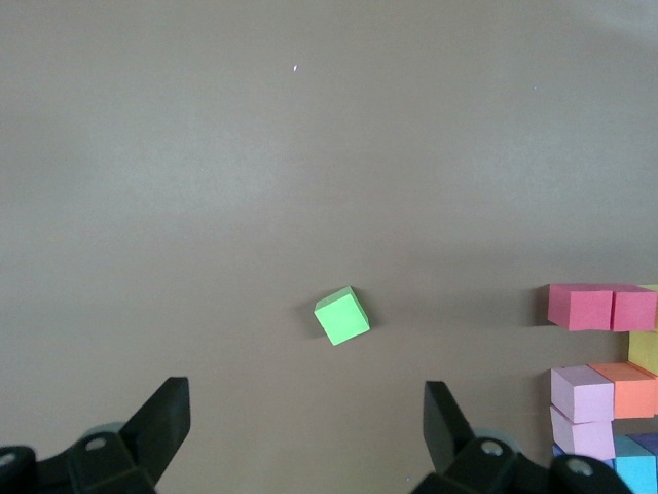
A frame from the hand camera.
From the viewpoint of this photo, the spot at pixel (438,162) is 609 millimeters away.
From the viewpoint of this photo, the spot at pixel (457,430) is 117 millimeters away.
From the viewpoint of this photo, the spot at pixel (553,230) is 621 millimeters away.
From the viewpoint of this photo, the spot at pixel (303,69) is 594 millimeters away.
